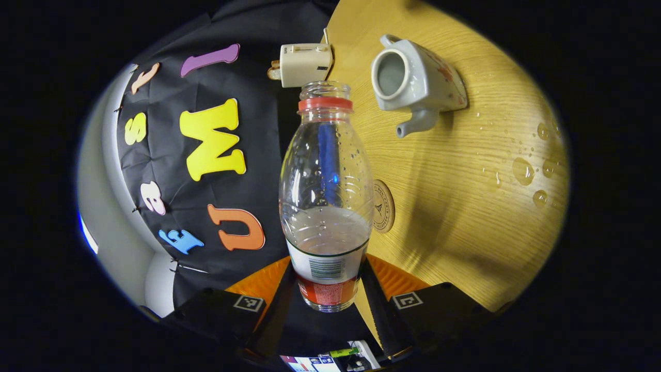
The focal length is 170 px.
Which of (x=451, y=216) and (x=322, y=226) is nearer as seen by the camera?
(x=322, y=226)

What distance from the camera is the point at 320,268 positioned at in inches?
3.70

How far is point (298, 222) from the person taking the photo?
0.291 ft

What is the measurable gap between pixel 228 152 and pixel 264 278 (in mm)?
610

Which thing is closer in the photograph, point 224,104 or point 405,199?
point 405,199

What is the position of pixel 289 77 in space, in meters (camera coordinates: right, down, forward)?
(-0.111, -0.358, 0.351)

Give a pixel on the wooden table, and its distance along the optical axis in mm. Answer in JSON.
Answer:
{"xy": [465, 217], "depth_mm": 110}

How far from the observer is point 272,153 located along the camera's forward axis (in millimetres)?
574

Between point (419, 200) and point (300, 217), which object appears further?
point (419, 200)

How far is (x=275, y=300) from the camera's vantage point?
7.3 cm

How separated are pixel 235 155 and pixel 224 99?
278mm

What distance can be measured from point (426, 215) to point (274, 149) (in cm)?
55.2

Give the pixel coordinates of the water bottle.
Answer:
(326, 206)

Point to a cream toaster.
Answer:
(303, 64)

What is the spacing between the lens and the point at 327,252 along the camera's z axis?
89 mm

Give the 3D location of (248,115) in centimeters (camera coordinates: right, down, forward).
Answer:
(-30.6, -32.1, 51.0)

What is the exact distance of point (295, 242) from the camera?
94 millimetres

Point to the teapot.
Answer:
[413, 80]

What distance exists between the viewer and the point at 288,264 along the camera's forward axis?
0.12 metres

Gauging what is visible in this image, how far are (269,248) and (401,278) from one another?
0.76 meters

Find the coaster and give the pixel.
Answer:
[383, 205]

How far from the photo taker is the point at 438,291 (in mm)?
60
